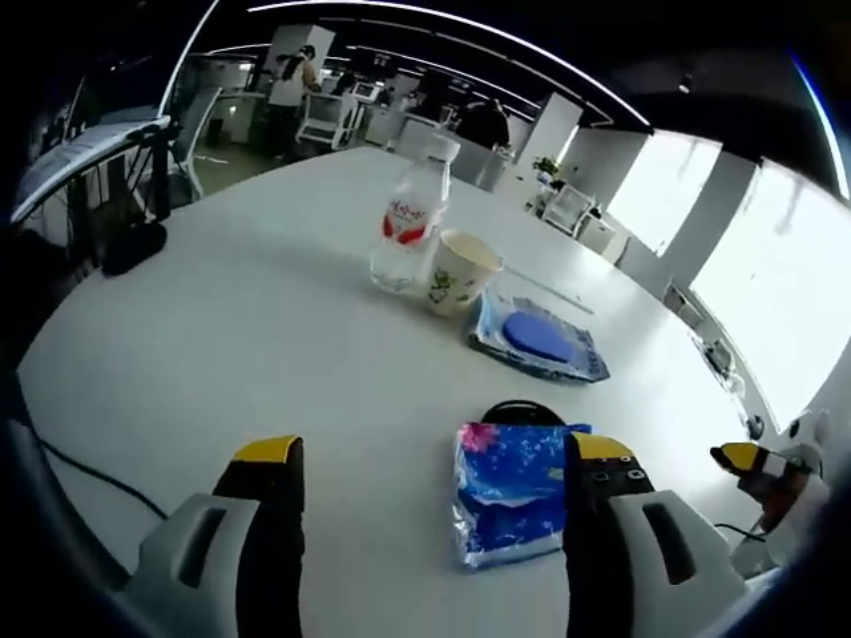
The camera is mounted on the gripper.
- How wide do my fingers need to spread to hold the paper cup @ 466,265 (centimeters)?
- 6.1cm.
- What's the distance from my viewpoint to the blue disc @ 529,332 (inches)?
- 13.6in.
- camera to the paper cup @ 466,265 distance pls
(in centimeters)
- 27.2cm.
